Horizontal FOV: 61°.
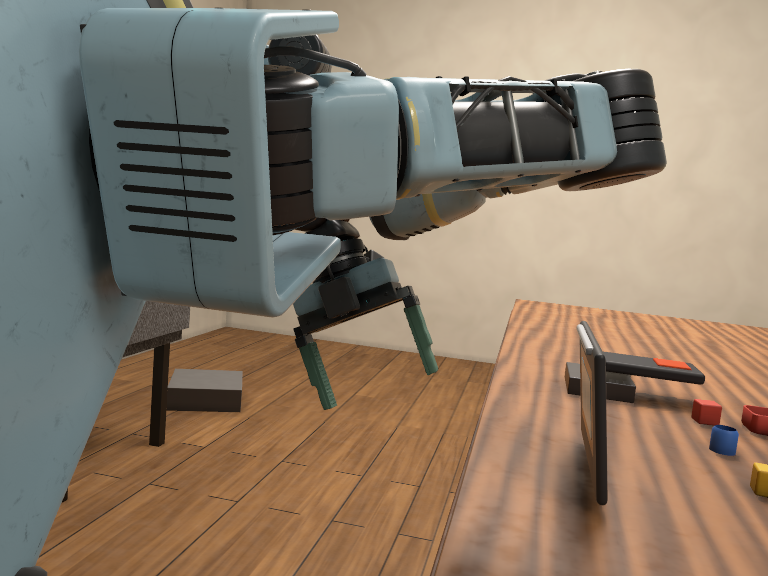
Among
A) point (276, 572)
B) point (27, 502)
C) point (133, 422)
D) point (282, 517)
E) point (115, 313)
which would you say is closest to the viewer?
point (27, 502)

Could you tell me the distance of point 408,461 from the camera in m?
2.676

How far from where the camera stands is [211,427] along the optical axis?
112.62 inches

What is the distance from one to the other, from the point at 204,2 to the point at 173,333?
2.748 meters

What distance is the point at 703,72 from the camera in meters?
4.223

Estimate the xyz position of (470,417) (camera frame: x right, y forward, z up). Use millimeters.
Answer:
(444, 3355, -665)

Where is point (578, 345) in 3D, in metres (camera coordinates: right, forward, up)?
(0.440, 1.478, -0.130)

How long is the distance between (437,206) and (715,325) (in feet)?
5.759

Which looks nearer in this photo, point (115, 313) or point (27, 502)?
point (27, 502)

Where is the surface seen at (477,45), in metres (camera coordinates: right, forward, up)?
(0.648, 4.529, 1.681)

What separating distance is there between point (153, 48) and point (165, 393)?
2430mm

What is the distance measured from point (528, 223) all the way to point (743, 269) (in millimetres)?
1412

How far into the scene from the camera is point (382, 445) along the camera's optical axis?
2833 mm

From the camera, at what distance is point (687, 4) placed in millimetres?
4209

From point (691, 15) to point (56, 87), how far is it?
4.703 m

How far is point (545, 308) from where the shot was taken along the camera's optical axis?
2106 millimetres

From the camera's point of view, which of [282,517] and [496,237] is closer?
[282,517]

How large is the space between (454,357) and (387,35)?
7.748ft

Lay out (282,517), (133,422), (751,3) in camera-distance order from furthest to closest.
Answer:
1. (751,3)
2. (133,422)
3. (282,517)

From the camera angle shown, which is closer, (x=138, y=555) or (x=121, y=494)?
(x=138, y=555)

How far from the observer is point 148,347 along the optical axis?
2364mm

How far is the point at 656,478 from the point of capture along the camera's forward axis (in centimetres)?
70.3

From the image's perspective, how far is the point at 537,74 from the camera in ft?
14.619
